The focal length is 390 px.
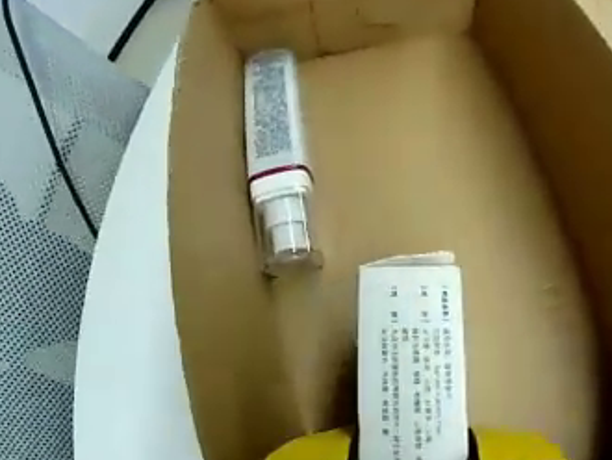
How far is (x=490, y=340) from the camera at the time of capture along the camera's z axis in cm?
15.3

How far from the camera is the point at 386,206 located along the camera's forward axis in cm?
18.5

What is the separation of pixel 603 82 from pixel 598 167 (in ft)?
0.12

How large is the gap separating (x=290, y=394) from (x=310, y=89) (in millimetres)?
164

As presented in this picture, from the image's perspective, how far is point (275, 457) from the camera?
0.09m

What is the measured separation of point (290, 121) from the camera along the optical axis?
18.3 cm

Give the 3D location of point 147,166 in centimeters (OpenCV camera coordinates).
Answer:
(-10.6, -4.2, 24.1)

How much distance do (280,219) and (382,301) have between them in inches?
3.07

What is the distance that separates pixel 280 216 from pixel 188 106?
6.3cm

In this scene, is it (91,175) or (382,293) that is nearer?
(382,293)

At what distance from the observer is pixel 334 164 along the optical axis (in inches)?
7.86

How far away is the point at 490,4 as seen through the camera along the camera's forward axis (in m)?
0.17

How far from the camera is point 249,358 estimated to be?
0.437ft

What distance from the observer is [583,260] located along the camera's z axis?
14.7 cm

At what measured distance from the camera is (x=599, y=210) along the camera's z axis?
12.7cm

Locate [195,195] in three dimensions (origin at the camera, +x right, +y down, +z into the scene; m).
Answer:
(-0.038, -0.012, 0.128)

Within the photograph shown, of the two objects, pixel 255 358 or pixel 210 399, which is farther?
pixel 255 358

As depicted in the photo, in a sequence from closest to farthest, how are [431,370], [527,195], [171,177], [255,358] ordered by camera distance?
1. [431,370]
2. [171,177]
3. [255,358]
4. [527,195]

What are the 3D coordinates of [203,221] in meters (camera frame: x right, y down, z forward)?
(-0.035, -0.003, 0.130)

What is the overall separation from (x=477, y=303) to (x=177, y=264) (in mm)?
127

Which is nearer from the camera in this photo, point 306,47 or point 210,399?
point 210,399

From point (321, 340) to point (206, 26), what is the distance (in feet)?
0.51

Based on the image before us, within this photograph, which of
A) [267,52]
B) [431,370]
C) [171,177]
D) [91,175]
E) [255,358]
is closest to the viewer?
[431,370]
